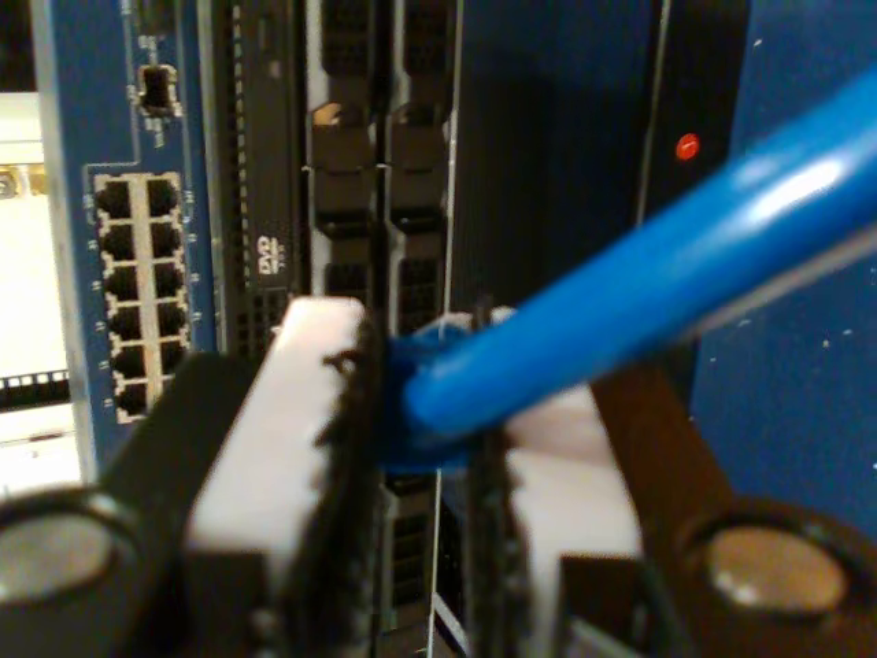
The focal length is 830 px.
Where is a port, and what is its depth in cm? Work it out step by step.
Pixel: (159, 76)
Edges: (160, 65), (160, 117)
Size in pixels = 117 − 65 = 52 px
Actual size ≈ 1.6 cm
Distance from the camera = focal length × actual size / size in pixels = 830 × 1.6 / 52 = 25.5 cm
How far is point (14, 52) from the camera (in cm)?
229.6
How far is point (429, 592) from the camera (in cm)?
36.8
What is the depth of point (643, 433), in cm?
7.8
